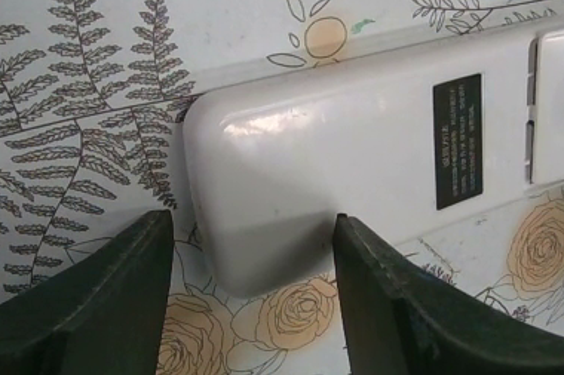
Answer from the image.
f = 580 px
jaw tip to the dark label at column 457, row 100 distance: 6.6 centimeters.
